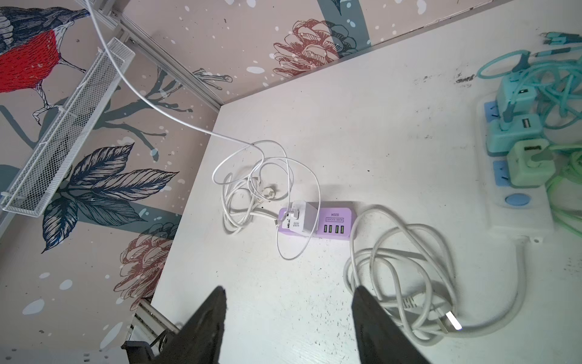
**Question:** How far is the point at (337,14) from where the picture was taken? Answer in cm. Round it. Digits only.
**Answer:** 49

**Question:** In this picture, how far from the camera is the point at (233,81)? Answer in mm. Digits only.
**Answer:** 771

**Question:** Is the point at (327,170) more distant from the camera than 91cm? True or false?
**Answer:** false

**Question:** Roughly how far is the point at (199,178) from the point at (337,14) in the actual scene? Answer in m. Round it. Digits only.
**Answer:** 0.63

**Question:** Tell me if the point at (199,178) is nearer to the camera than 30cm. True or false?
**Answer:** false

